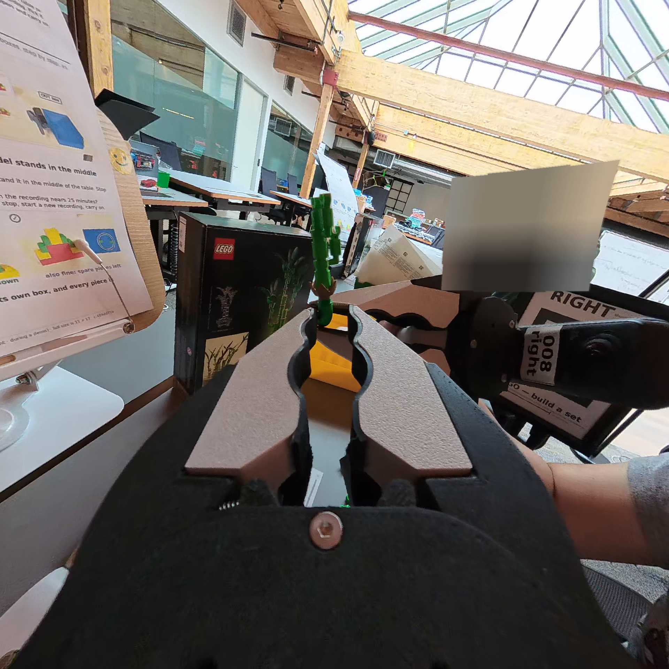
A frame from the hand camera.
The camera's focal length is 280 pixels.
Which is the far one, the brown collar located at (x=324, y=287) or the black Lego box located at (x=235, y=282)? The farther one is the black Lego box.
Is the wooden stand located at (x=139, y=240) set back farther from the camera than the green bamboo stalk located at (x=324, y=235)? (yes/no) Yes.
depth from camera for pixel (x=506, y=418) About 66.7 centimeters.
